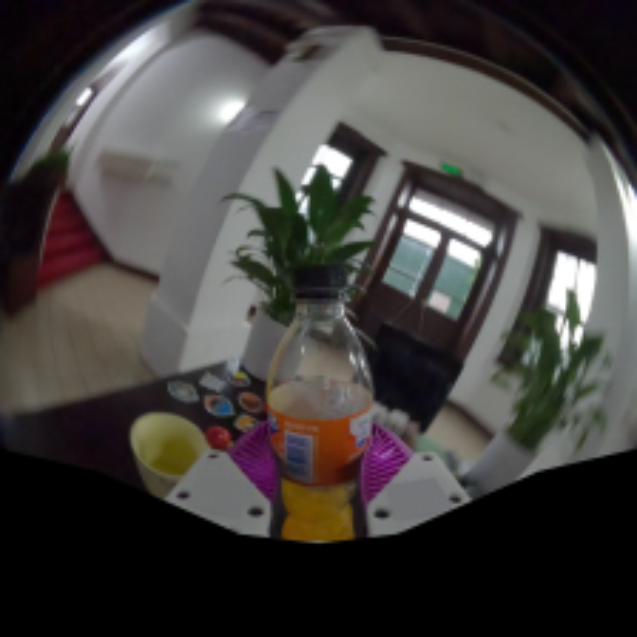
**Question:** Is it pixel (263, 501) or pixel (388, 154) that's farther from the camera?
**Answer:** Farther: pixel (388, 154)

**Question:** Is it pixel (396, 123) or pixel (189, 317) that's farther from the camera?
**Answer:** Farther: pixel (396, 123)

**Question:** Is it pixel (391, 277) or pixel (214, 189) that's farther from the camera?
**Answer:** Farther: pixel (391, 277)

